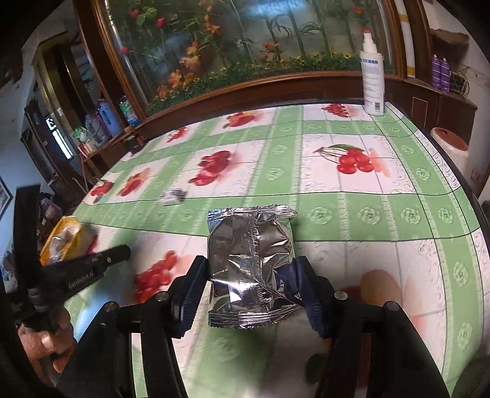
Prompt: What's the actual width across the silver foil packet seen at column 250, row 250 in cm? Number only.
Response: 4.9

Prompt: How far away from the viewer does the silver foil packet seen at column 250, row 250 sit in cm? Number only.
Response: 11.2

